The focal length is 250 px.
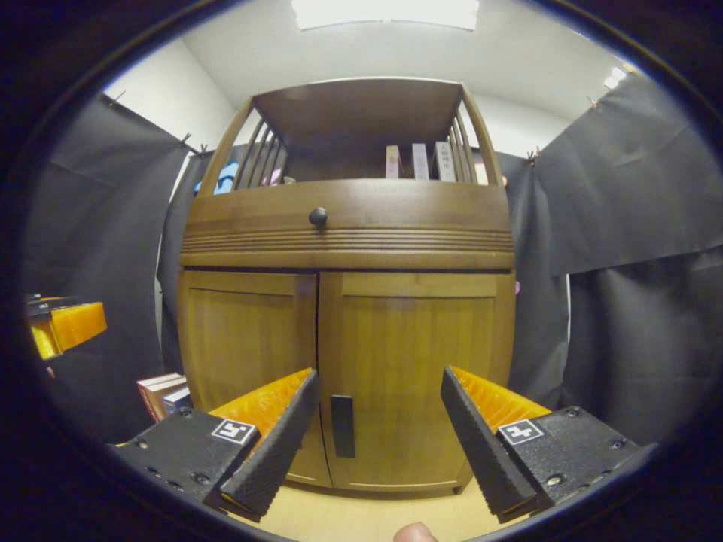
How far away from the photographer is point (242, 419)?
0.08 m

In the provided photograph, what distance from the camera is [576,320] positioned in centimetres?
67.7

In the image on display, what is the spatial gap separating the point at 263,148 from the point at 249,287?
0.71m

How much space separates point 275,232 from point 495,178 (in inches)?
14.79

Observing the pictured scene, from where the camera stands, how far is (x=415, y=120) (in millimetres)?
604

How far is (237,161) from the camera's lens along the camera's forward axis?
0.94 meters

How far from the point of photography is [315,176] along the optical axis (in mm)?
781

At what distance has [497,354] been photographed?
11.19 inches

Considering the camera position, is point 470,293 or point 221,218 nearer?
point 470,293

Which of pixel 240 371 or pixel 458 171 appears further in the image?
pixel 458 171

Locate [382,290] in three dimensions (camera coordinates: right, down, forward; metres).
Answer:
(0.028, 0.029, 0.313)

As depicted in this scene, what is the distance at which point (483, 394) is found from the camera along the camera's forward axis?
9.9 cm

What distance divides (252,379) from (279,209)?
30.1cm

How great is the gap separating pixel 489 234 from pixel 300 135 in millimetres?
738

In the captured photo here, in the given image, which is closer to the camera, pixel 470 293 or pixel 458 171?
pixel 470 293

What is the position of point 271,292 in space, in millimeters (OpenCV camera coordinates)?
(-128, 34, 326)

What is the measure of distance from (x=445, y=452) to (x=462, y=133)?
80.0 cm

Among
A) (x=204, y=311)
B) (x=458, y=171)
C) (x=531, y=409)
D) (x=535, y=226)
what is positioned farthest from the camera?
(x=535, y=226)

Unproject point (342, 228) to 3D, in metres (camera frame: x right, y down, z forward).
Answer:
(-0.027, -0.066, 0.328)

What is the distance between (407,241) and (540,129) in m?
2.07

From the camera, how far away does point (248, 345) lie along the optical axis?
0.32m

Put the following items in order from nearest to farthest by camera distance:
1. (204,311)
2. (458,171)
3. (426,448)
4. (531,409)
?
(531,409) < (426,448) < (204,311) < (458,171)

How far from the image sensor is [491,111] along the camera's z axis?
1330 millimetres
